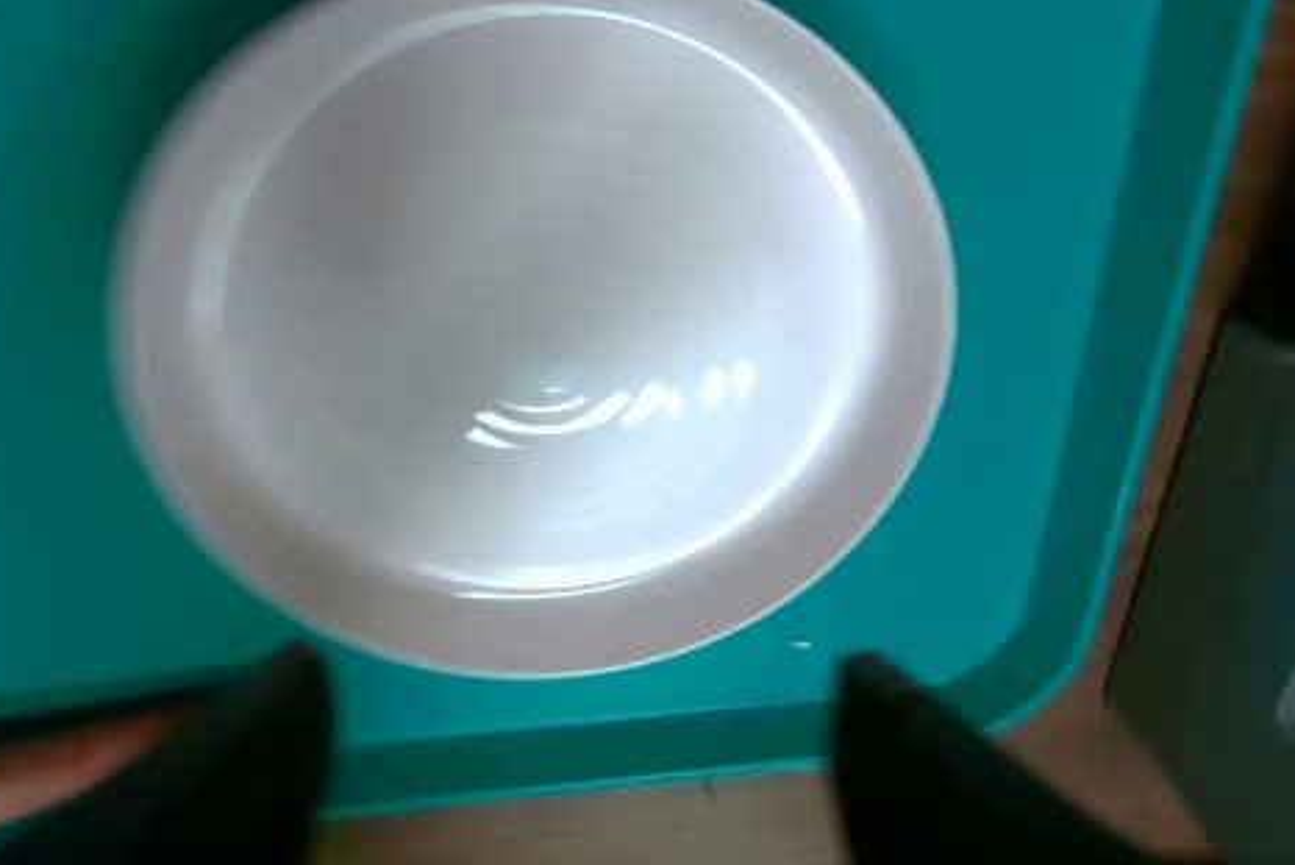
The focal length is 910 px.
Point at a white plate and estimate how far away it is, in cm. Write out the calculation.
Pixel: (537, 279)
Edges: (118, 310), (954, 310)
Size in pixels = 954 − 118 = 836 px
Physical size ≈ 19.6 cm
Depth = focal length × physical size ÷ size in pixels = 910 × 19.6 ÷ 836 = 21.3 cm
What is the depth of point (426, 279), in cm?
20.8
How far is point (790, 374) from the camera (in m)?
0.227
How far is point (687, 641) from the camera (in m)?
0.252
